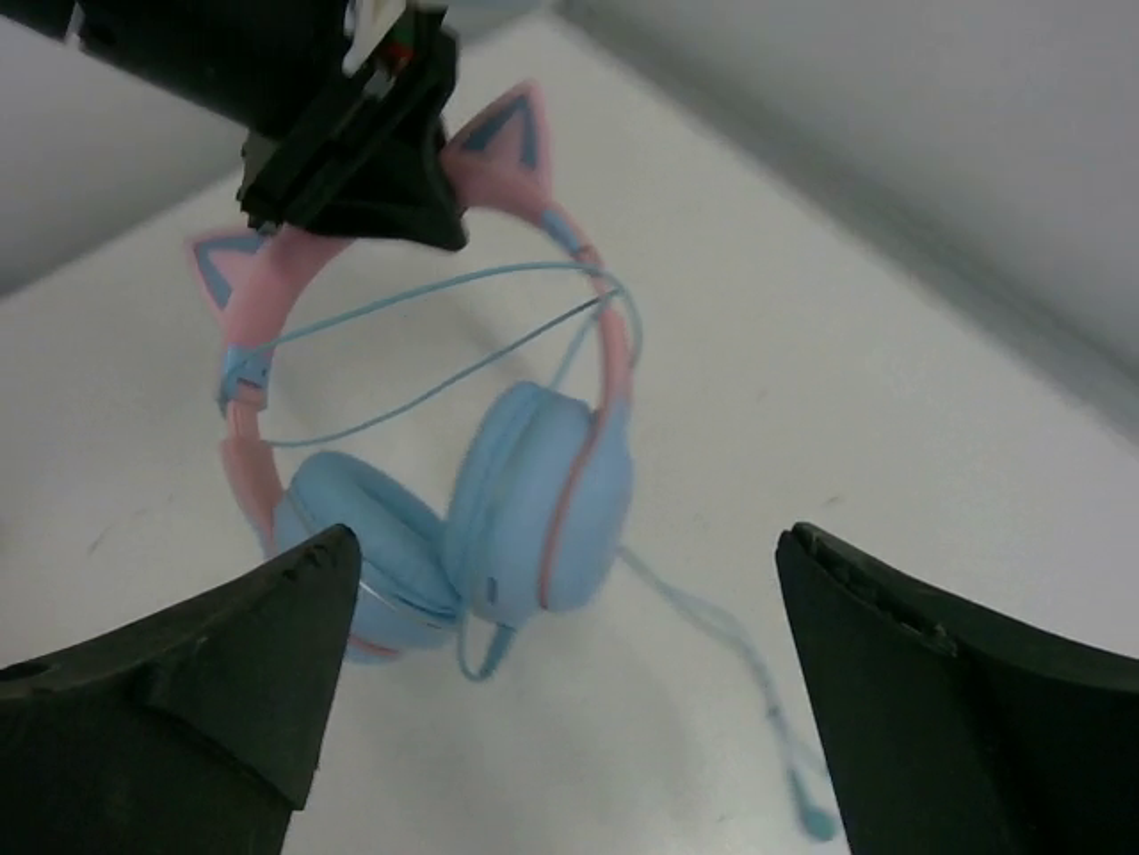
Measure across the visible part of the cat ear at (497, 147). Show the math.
Actual size ≈ 4.4 cm
Endpoints: (486, 107), (514, 205)
Size in pixels = √((514 − 486)² + (205 − 107)²) = 102 px
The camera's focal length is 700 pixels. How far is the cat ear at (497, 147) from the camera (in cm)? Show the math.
Distance = focal length × actual size / size in pixels = 700 × 4.4 / 102 = 30.2 cm
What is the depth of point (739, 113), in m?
0.66
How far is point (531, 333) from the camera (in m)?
0.54
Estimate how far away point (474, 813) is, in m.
0.38
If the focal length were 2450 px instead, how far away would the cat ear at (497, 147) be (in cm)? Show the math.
Distance = focal length × actual size / size in pixels = 2450 × 4.4 / 102 = 105.7 cm
